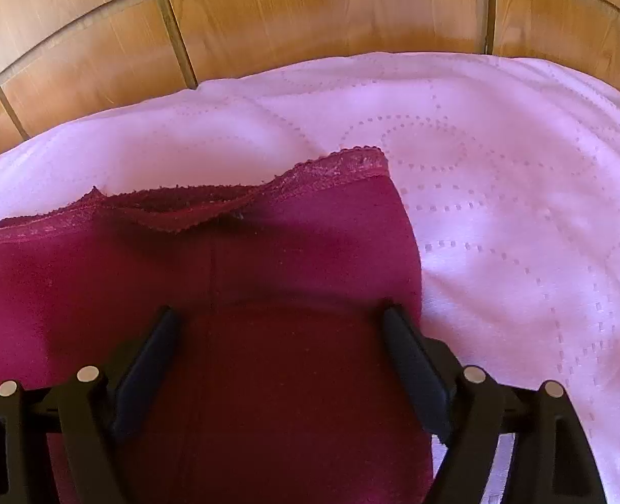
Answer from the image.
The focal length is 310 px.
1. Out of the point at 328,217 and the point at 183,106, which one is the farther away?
the point at 183,106
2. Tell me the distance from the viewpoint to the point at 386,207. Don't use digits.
five inches
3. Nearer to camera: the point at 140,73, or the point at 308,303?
the point at 308,303
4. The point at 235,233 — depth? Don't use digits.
five inches
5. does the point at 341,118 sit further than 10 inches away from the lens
no
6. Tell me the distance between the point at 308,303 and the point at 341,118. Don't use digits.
six inches
